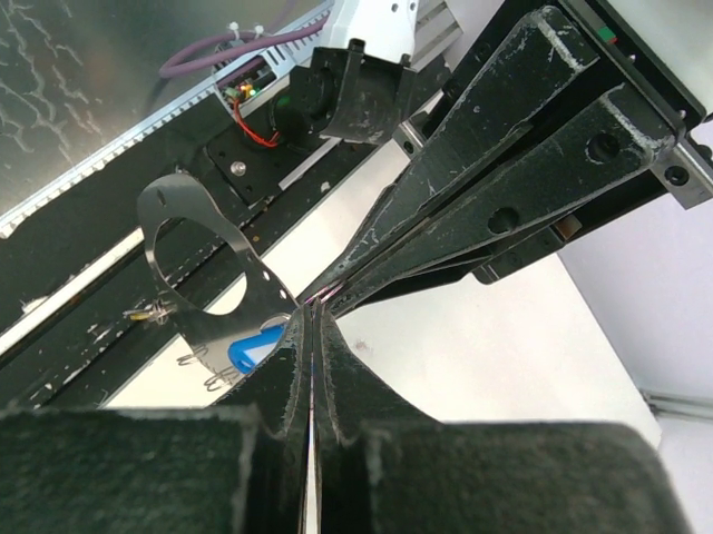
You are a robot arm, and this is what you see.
What's the range from the camera to the surface at <475, 194> in inches? 6.0 inches
If you measured from the camera, would the surface at <572, 334> or the surface at <342, 150> be closer? the surface at <342, 150>
Distance of the surface at <660, 137> from the lens in inches? 4.9 inches
